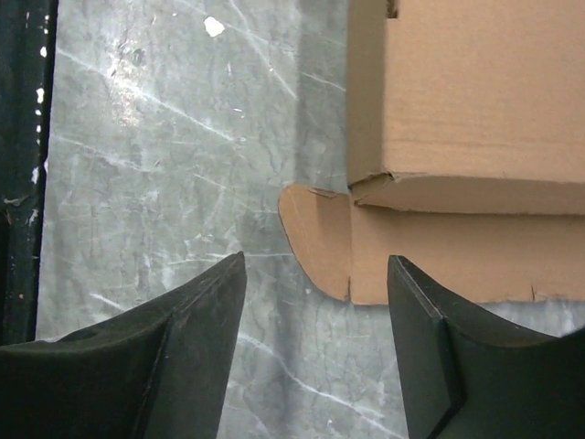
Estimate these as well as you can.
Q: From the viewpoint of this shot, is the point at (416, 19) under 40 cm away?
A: yes
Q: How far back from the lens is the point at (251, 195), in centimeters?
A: 20.9 cm
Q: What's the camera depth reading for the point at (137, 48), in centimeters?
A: 20.4 cm
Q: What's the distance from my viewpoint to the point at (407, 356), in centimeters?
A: 10.3 cm
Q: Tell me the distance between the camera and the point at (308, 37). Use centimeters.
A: 21.1 cm
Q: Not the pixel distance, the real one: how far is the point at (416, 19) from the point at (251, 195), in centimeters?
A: 11.2 cm
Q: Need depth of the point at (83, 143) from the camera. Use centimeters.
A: 20.2 cm
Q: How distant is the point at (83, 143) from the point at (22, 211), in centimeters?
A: 4.2 cm
